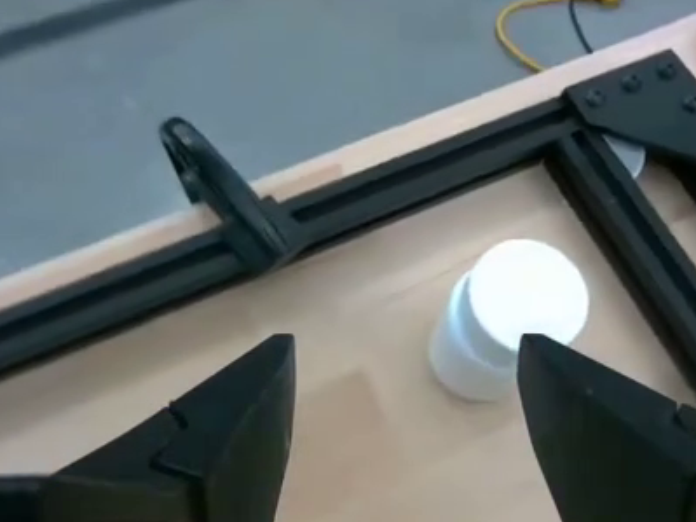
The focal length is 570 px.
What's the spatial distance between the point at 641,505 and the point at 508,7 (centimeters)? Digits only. 151.3
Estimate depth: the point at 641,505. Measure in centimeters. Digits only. 6.7
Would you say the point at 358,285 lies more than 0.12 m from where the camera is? Yes
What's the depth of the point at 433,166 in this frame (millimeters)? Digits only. 243
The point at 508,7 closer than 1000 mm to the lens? No
